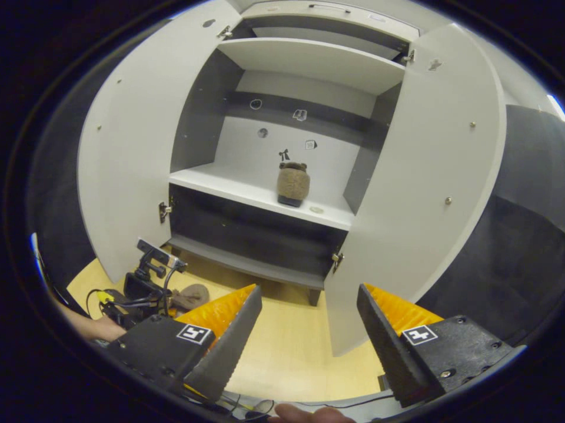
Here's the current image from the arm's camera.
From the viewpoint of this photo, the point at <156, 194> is 0.381 m away.
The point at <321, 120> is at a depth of 0.552 m.
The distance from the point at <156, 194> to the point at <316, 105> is 0.566 m.
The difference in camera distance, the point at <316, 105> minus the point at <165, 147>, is 0.182 m.
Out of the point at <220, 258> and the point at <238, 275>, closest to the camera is the point at <220, 258>.
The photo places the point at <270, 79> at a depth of 0.517 m.
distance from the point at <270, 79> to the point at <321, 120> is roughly 0.272 m
